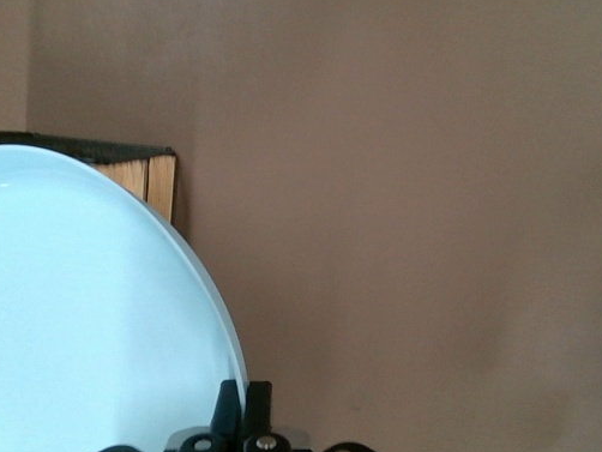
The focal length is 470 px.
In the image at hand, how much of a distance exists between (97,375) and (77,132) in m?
0.37

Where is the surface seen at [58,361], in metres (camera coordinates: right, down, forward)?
(-0.100, 0.056, 0.184)

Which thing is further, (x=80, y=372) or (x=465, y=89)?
(x=465, y=89)

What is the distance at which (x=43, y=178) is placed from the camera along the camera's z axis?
0.564 ft

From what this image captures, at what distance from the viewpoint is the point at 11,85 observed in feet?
1.49

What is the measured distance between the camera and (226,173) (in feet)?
1.64

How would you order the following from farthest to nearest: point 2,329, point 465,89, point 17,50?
1. point 465,89
2. point 17,50
3. point 2,329

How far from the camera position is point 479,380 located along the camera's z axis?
583 millimetres

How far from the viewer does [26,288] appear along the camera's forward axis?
183 millimetres

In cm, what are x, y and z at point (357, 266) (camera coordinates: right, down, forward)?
(6.5, 4.7, 53.9)

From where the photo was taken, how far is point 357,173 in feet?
1.70

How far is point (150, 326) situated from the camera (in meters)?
0.17

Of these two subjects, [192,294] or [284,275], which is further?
[284,275]

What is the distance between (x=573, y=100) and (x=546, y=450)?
44.4 centimetres

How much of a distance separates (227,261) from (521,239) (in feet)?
1.12

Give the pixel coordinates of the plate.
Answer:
(47,331)

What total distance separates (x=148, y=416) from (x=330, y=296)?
37.8 cm

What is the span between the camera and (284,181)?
50.9 cm
